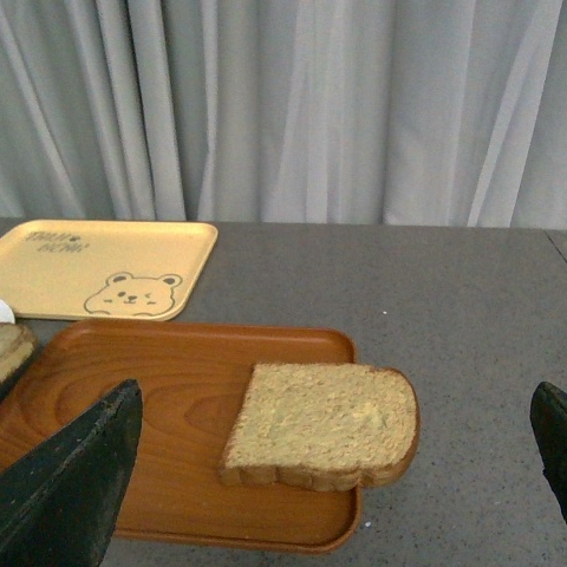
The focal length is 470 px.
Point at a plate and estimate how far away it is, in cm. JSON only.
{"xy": [191, 366], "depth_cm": 45.4}
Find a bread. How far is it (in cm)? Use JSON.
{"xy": [317, 425], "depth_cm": 35.9}
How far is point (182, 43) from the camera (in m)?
0.590
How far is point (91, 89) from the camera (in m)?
0.614
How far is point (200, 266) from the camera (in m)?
0.600
